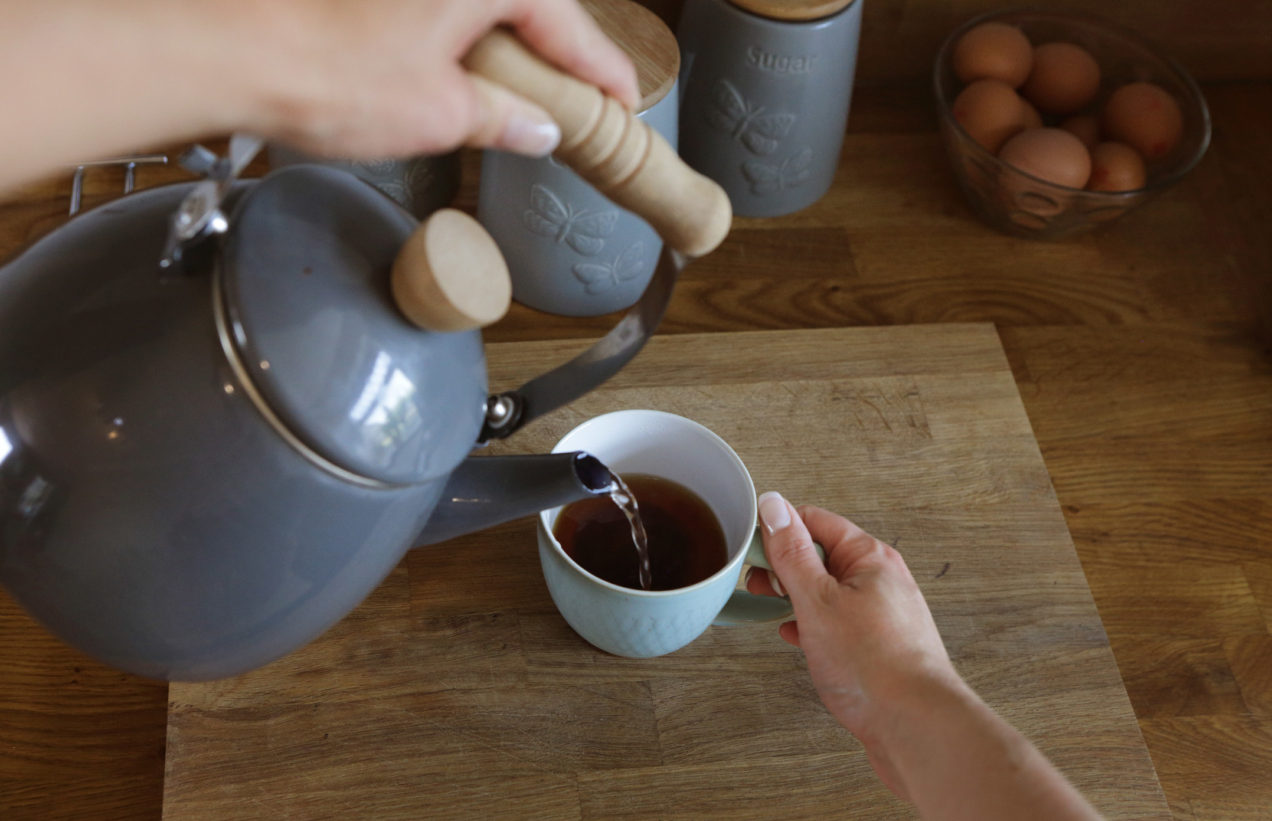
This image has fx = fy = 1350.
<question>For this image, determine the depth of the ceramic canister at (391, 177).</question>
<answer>78.3 cm</answer>
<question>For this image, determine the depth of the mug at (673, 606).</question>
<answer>56.1 cm</answer>
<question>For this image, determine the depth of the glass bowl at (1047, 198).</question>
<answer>83.1 cm</answer>
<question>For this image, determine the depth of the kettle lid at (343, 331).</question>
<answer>43.8 cm</answer>
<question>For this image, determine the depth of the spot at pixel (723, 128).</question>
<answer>81.4 cm</answer>
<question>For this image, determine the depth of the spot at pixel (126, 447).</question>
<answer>43.8 cm</answer>
